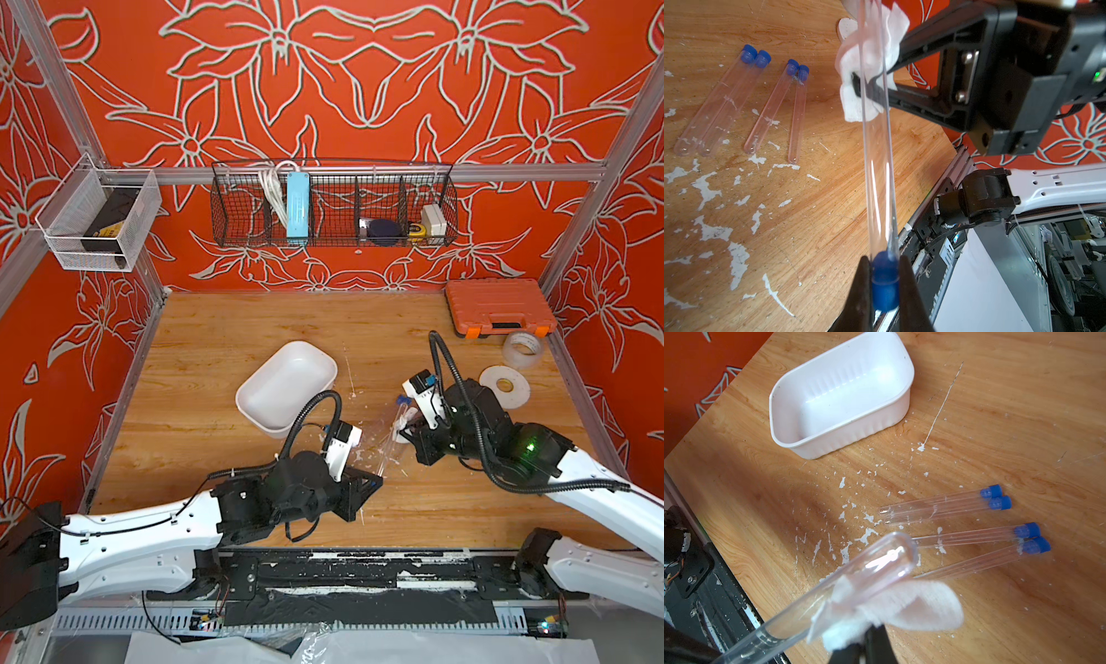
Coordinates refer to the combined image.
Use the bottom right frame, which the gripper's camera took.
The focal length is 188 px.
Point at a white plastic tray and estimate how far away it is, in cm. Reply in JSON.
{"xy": [847, 431], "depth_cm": 29.9}
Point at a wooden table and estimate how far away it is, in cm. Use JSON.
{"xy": [1007, 405], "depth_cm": 28.7}
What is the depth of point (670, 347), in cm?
45.8
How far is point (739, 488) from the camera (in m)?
0.389
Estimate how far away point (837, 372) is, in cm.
37.1
